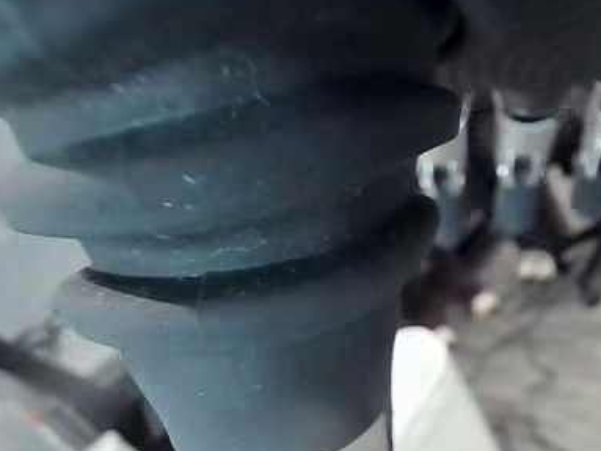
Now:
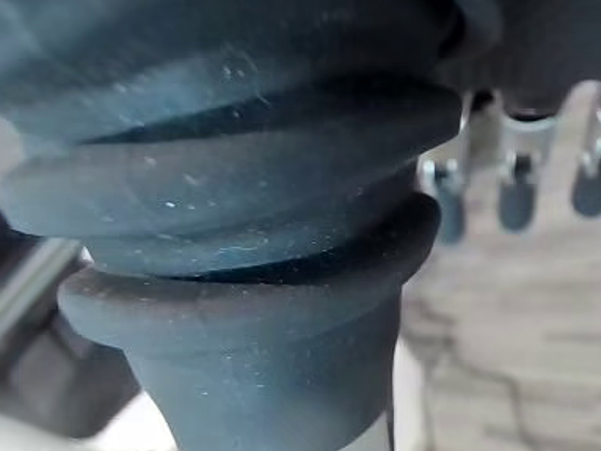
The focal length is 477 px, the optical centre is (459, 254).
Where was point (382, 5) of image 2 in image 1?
on the gripper
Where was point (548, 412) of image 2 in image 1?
out of view
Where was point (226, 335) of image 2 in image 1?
on the gripper
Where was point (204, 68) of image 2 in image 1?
on the gripper
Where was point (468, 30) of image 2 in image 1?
on the gripper
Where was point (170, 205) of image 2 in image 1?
on the gripper
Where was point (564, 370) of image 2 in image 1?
out of view
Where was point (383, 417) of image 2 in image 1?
on the gripper
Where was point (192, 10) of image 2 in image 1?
on the gripper
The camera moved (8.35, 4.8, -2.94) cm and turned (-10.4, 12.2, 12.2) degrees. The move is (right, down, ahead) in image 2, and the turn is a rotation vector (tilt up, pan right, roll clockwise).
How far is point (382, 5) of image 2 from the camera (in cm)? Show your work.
Match in image 1: it moves with the camera, so can't triangulate
Estimated depth ≈ 5.5 cm
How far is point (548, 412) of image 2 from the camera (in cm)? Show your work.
Match in image 1: out of view, so can't triangulate
Estimated depth ≈ 74.2 cm
